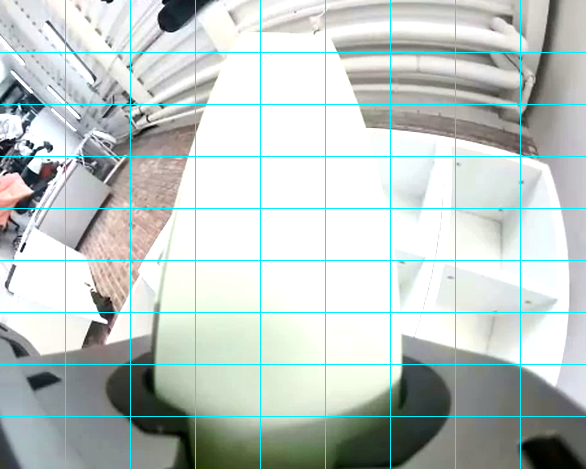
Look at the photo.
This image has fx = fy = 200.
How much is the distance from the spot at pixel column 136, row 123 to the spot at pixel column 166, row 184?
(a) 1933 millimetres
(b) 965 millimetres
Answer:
(a)
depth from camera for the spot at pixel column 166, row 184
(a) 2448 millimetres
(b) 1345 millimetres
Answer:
(b)
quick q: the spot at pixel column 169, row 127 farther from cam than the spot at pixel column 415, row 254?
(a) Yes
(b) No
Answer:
(a)
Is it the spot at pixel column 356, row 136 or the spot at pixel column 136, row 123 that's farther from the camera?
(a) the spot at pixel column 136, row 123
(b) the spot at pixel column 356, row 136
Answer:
(a)
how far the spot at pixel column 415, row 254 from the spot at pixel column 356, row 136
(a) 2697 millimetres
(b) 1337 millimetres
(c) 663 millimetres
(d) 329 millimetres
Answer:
(d)
